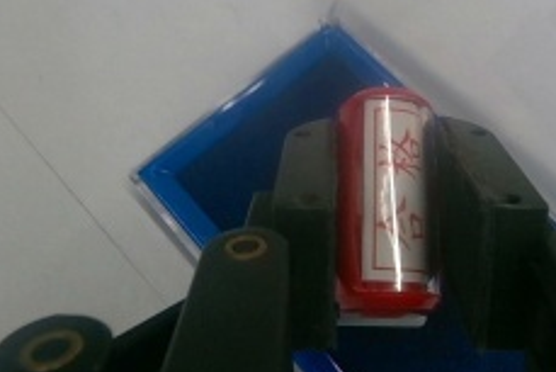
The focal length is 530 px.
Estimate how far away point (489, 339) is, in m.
0.076
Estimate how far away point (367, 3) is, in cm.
20.9
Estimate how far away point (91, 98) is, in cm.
19.0
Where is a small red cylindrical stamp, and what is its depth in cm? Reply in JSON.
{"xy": [387, 288], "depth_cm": 8.6}
